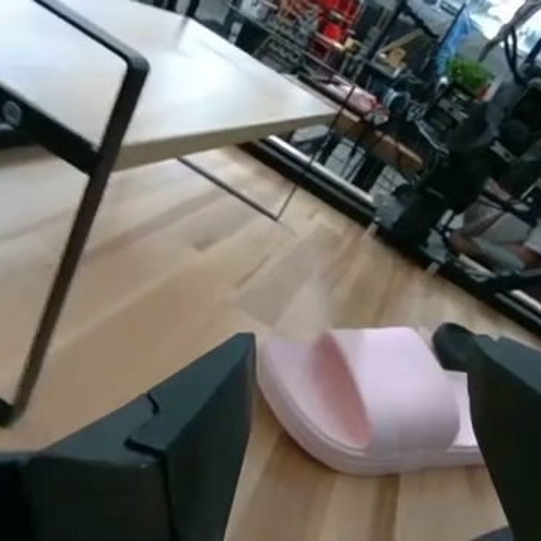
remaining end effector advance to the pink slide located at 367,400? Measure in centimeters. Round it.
17cm
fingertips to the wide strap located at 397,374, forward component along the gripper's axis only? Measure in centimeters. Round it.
19cm
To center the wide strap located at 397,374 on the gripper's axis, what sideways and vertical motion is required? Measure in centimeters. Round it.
Right by 4cm, down by 12cm
